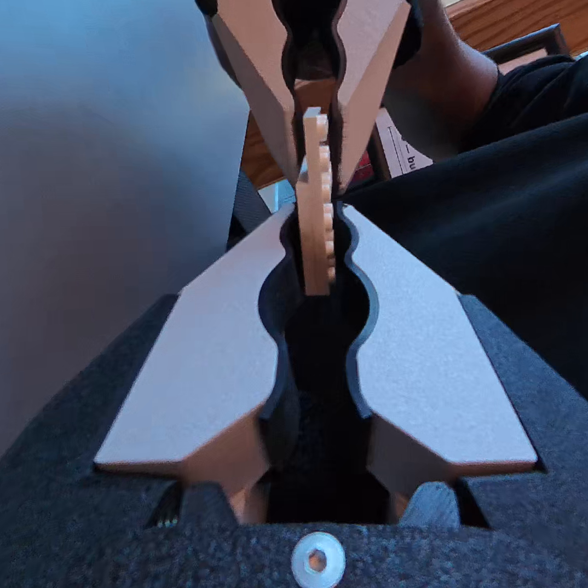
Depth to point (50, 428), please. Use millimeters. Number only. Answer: 73
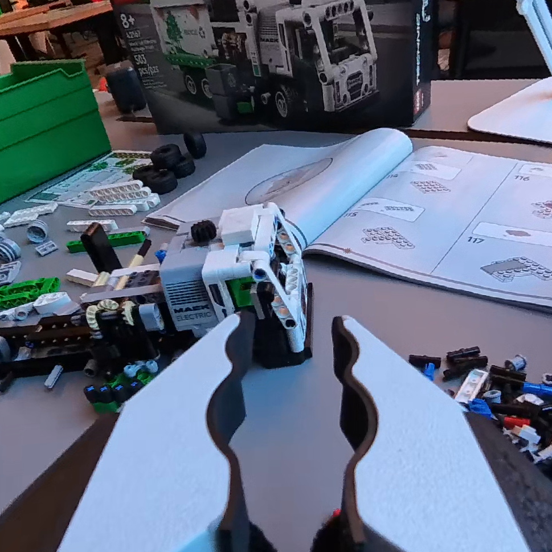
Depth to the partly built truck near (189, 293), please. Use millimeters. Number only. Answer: 236
